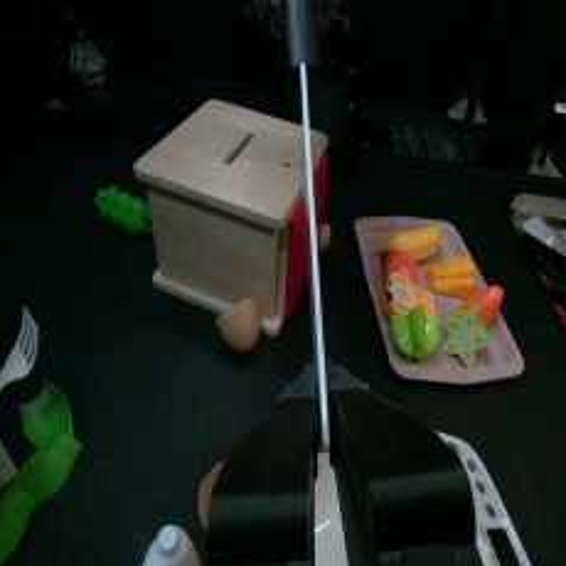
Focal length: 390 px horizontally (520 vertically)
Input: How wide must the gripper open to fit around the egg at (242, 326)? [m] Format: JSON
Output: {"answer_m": 0.039}
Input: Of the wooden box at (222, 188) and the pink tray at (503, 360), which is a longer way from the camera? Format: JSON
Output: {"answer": "pink tray"}
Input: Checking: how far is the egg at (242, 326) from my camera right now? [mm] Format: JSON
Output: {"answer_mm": 359}
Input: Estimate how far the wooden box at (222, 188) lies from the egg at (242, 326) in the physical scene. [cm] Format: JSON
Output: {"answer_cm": 9.5}
